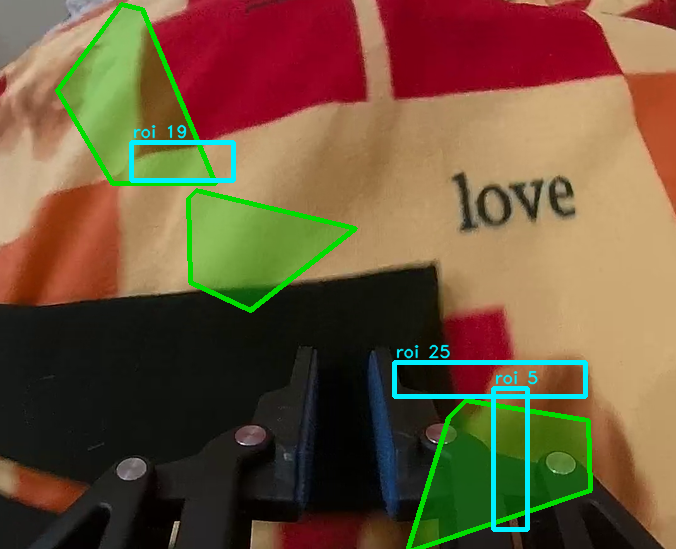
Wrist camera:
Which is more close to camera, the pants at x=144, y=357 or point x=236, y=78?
The pants at x=144, y=357 are closer to the camera.

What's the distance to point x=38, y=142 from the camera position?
The camera is 0.209 m from point x=38, y=142.

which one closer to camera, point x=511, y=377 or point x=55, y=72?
The closer one is point x=511, y=377.

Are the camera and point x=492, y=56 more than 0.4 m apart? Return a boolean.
False

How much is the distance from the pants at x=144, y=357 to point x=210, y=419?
The distance is about 0.038 m.

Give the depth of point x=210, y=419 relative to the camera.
Roughly 0.127 m.

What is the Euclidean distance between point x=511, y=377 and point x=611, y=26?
Close to 0.196 m.

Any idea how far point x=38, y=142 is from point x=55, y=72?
0.056 m

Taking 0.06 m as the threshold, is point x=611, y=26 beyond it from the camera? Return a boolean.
True

